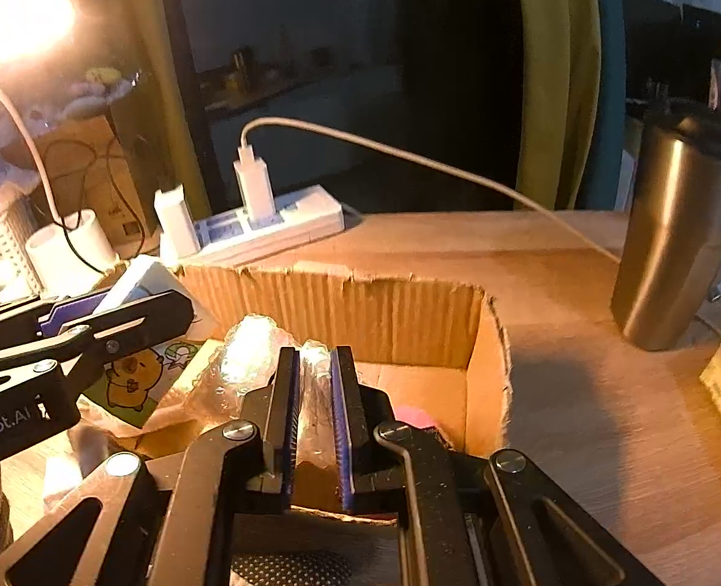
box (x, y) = (490, 347)
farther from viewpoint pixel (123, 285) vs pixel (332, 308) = pixel (332, 308)
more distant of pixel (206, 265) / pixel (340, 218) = pixel (340, 218)
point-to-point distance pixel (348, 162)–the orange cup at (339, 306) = not in view
